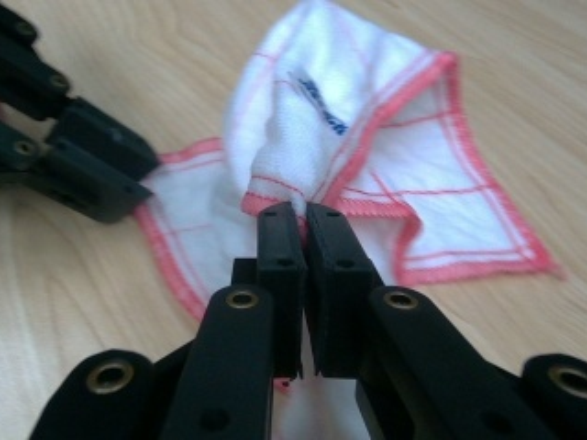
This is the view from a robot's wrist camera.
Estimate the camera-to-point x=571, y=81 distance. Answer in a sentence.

In camera coordinates, point x=571, y=81 has a depth of 0.280 metres.

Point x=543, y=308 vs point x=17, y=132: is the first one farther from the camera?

Yes.

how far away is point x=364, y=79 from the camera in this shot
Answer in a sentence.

The camera is separated from point x=364, y=79 by 0.179 metres.

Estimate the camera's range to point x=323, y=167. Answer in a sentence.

The distance between the lens and point x=323, y=167 is 0.147 metres.

